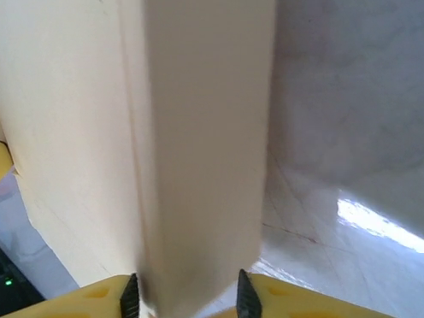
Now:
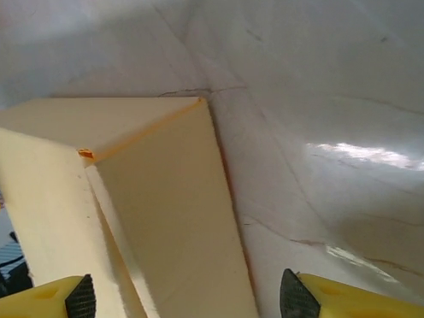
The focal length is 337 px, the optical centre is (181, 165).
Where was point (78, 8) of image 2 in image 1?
hidden
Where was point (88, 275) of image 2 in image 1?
on the gripper
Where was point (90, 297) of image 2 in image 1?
on the gripper
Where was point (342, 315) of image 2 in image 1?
on the gripper
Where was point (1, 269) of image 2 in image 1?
out of view
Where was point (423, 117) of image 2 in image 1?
out of view
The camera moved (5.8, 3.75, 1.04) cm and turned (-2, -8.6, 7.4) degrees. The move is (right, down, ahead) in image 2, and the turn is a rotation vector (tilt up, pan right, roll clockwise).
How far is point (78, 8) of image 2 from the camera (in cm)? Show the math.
In image 1: hidden, so can't triangulate
Depth by eye ≈ 13.2 cm
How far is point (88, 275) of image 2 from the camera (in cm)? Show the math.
In image 1: it moves with the camera, so can't triangulate
Depth by eye ≈ 8.9 cm
